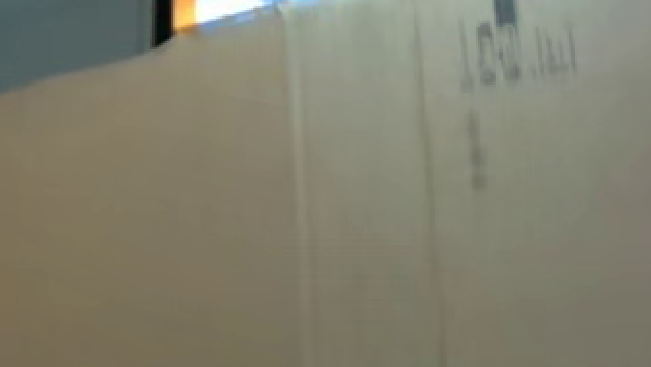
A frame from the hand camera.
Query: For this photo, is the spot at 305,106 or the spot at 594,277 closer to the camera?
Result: The spot at 594,277.
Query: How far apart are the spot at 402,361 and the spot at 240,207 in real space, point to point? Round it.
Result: 10 inches.
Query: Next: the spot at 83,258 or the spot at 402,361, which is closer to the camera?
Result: The spot at 402,361.
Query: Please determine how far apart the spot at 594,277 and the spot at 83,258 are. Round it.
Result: 24 inches.
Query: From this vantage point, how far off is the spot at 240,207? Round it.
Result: 31 inches.
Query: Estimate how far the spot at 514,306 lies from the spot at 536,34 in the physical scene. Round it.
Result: 11 inches.
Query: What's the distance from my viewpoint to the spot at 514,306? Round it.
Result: 25 inches.
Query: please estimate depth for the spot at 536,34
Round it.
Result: 27 inches.
